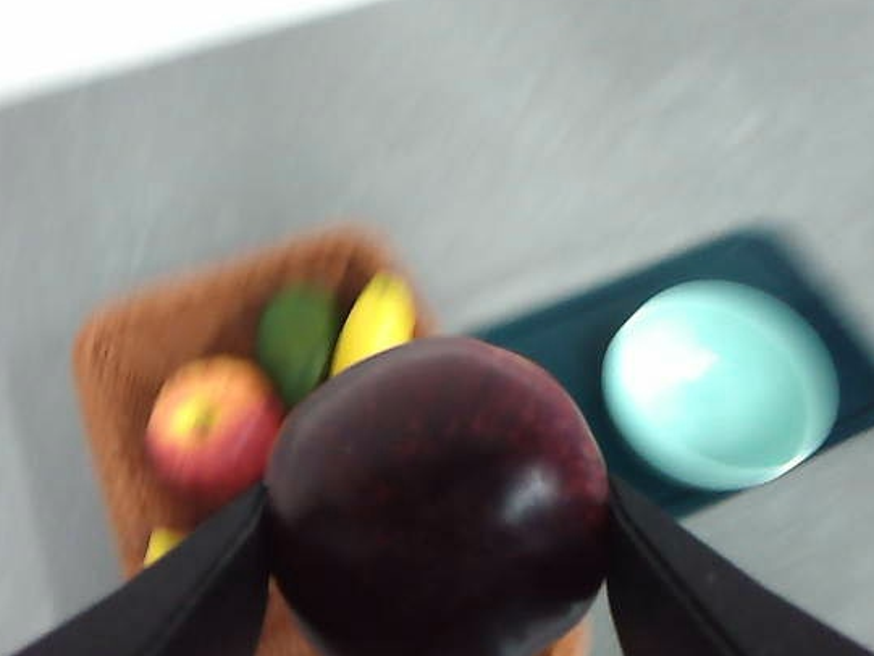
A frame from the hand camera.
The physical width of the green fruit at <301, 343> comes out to 1.7 inches.
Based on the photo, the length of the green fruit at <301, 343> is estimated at 2.8 inches.
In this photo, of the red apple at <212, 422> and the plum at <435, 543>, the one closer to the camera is the plum.
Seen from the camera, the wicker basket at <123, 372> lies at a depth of 16.9 inches.
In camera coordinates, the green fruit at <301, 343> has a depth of 16.7 inches.
